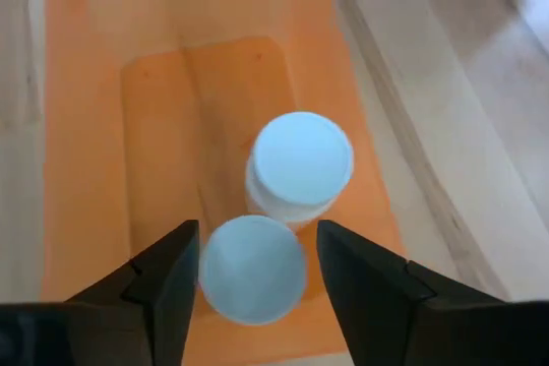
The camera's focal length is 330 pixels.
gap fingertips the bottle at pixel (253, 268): 0.4 inches
